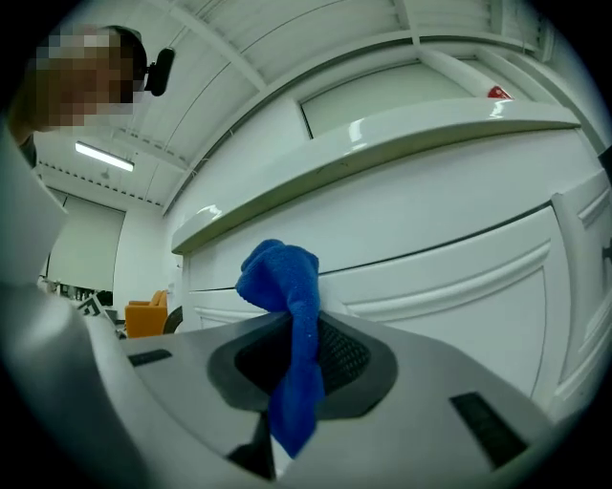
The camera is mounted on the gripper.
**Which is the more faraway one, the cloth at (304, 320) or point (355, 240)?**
Point (355, 240).

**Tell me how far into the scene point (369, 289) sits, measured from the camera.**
0.114 m.

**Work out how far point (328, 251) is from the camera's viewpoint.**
0.138 m.

